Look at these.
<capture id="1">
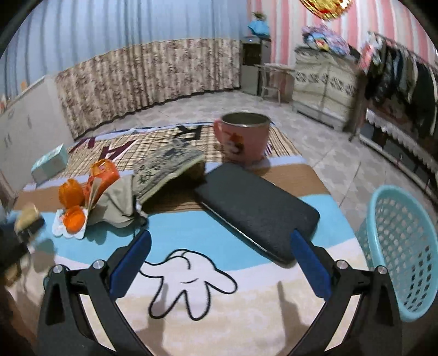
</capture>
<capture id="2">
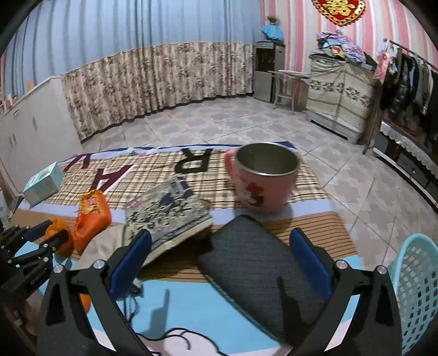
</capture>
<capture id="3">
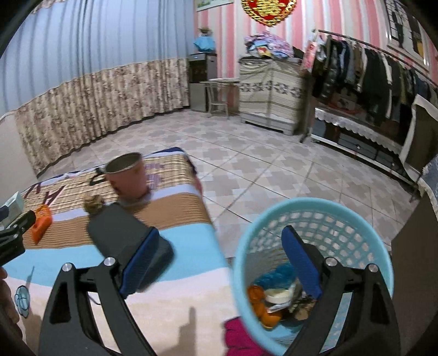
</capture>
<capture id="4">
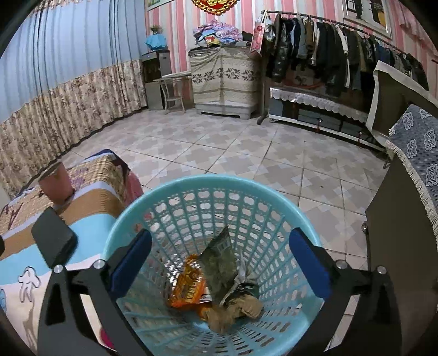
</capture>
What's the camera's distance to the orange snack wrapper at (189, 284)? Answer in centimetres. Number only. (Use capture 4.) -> 28.3
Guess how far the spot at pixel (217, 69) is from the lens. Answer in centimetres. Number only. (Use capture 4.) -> 158.4
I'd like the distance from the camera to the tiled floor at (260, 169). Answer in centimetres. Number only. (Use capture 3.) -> 121.8
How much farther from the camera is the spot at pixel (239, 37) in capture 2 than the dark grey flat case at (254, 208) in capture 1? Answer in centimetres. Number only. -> 172.4
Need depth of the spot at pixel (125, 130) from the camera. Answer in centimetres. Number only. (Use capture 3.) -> 206.2
